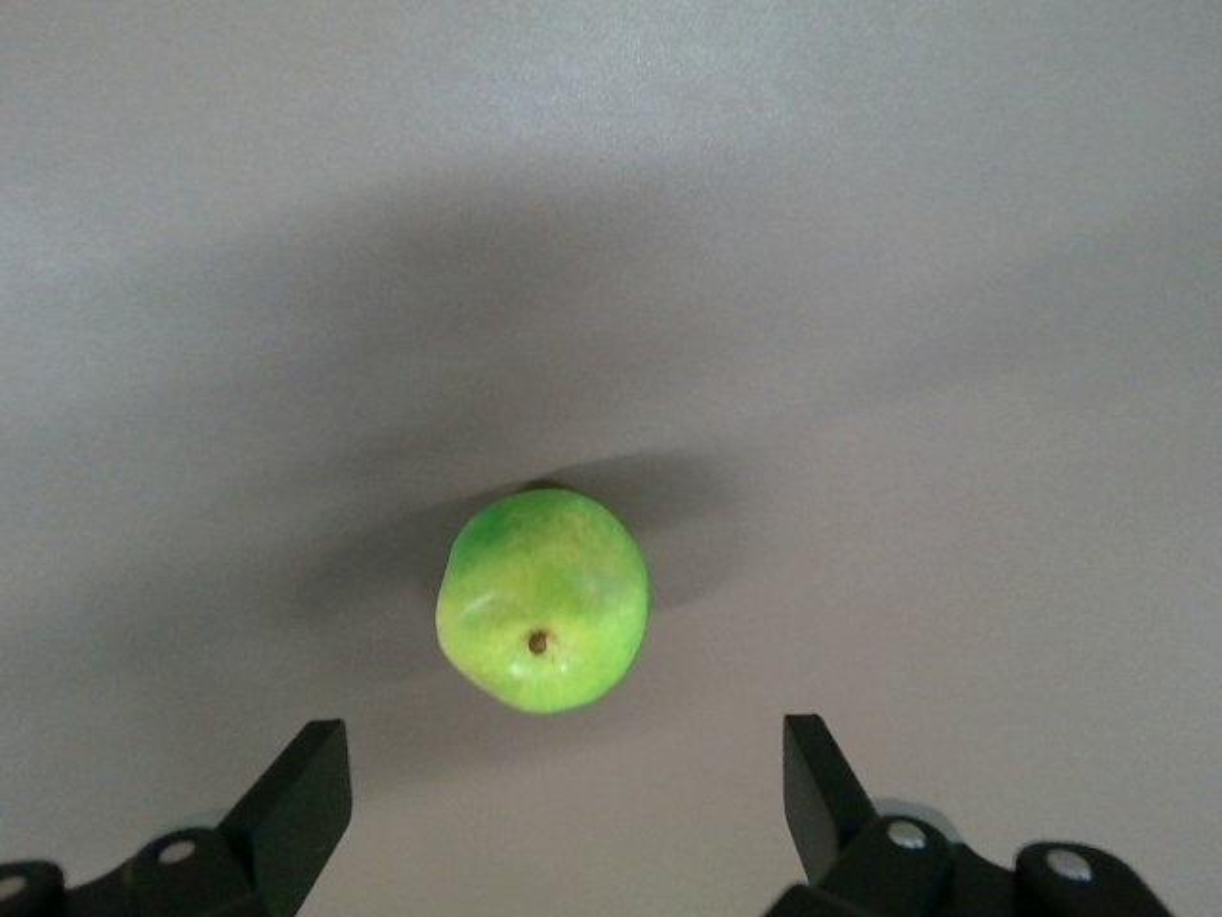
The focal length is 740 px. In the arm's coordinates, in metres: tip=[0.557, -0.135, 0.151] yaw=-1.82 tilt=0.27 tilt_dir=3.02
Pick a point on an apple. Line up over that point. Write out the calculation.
Apple: pixel (547, 597)
Where the gripper would land: (571, 489)
Gap right in the image ≈ -0.009 m
Gap up in the image ≈ -0.023 m
Image right, in the arm's axes = (cos(yaw), sin(yaw)) = (cos(-1.82), sin(-1.82)) = (-0.247, -0.969)
Image up, in the arm's axes = (-sin(yaw), cos(yaw)) = (0.969, -0.247)
Move = gap right * image right + gap up * image up = -0.009 * (-0.247, -0.969) + (-0.023) * (0.969, -0.247) = (-0.020, 0.014) m
New position = tip + move = (0.557, -0.135) + (-0.020, 0.014) = (0.537, -0.121) m
Length of the move = sqrt((-0.020)^2 + 0.014^2) = 0.024 m
Lined up before moving (within 0.02 m)? 0.024 >= 0.02, so no
